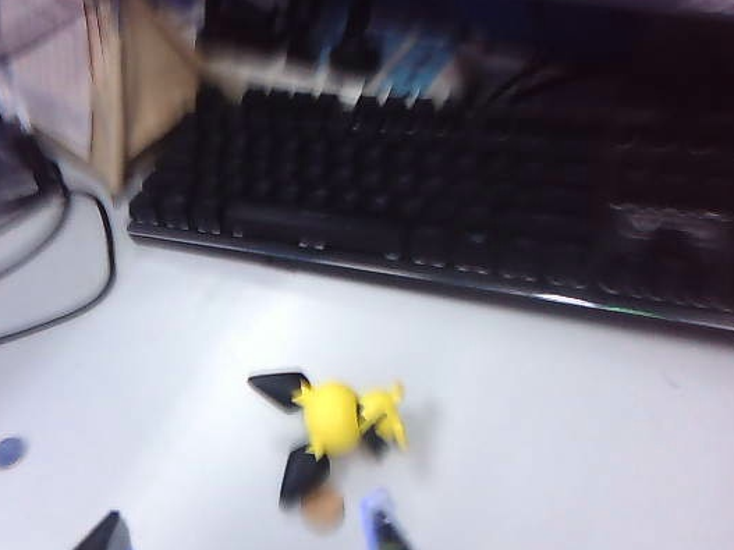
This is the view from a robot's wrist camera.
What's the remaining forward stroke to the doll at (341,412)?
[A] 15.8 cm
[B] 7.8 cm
A
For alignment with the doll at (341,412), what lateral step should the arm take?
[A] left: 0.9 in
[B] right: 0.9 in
B
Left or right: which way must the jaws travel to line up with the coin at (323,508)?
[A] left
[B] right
B
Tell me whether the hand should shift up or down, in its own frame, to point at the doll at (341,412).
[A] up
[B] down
B
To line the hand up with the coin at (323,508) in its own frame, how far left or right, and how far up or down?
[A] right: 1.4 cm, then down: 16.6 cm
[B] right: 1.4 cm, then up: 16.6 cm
A
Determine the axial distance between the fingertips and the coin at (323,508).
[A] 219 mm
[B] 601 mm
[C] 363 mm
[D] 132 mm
D
